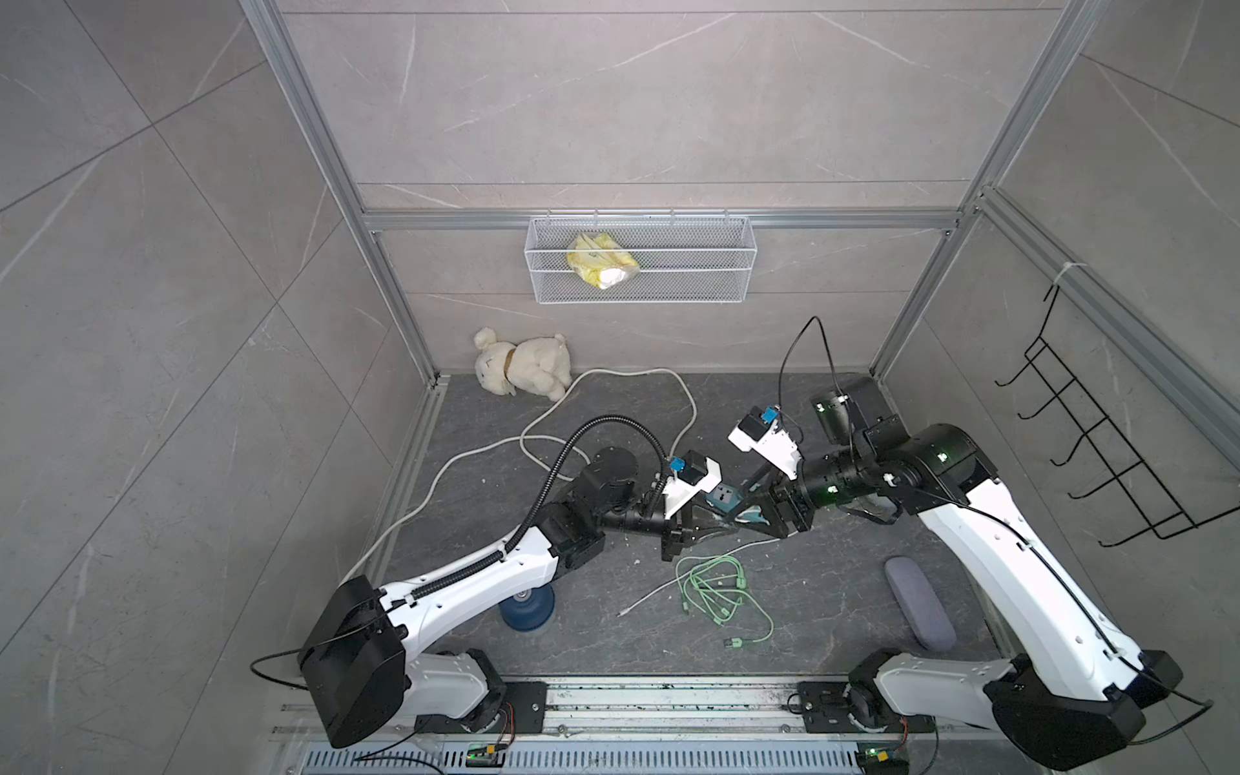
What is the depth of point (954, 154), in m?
0.864
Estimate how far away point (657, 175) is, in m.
0.885
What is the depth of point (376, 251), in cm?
97.5
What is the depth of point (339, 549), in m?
0.900
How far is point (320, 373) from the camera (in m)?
0.853
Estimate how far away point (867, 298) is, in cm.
110.7
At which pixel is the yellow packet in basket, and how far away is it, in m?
(597, 256), 0.871 m
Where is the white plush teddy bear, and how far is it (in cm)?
(539, 365), 111.2 cm
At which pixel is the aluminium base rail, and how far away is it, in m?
(761, 724), 0.743 m
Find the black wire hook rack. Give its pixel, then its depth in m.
(1095, 426), 0.687 m
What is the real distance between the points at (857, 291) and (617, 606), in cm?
87.0
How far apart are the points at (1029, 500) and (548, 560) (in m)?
0.832
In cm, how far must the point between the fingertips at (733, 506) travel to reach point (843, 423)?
19.2
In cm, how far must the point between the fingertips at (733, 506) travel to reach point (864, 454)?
19.8
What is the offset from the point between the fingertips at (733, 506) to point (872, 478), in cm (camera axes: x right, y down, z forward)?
10.6, -6.0, -15.6
